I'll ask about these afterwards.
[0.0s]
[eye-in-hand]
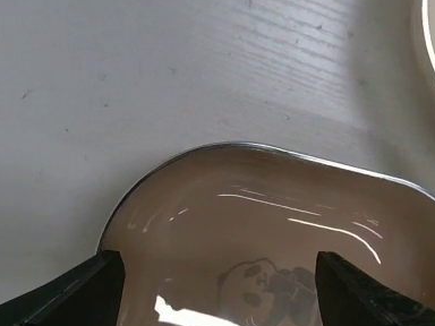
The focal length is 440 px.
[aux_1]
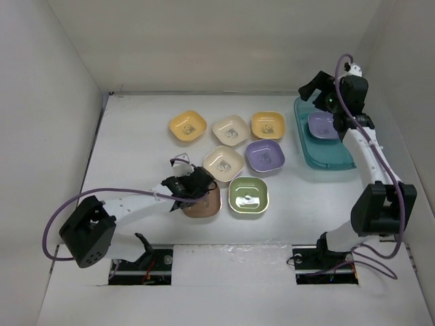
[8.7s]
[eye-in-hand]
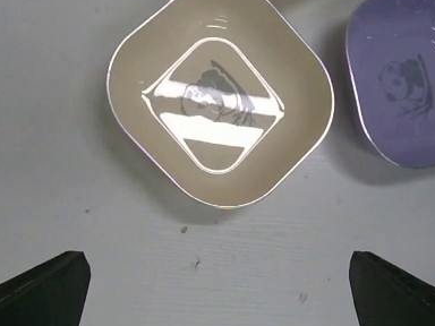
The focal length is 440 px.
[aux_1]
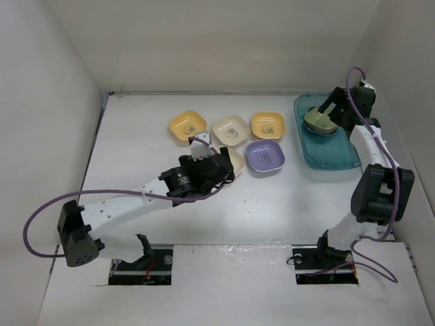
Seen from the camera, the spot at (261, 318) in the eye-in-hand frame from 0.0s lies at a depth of 179 mm.
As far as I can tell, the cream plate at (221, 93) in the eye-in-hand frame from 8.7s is 347 mm from the camera.
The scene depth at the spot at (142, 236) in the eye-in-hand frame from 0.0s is 169 mm.
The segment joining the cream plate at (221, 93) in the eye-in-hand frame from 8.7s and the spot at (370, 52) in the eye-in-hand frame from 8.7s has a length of 137 mm.
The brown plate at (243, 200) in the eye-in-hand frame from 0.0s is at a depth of 171 mm.
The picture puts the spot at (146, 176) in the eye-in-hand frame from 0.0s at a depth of 173 mm.
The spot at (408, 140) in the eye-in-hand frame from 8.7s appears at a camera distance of 376 mm.
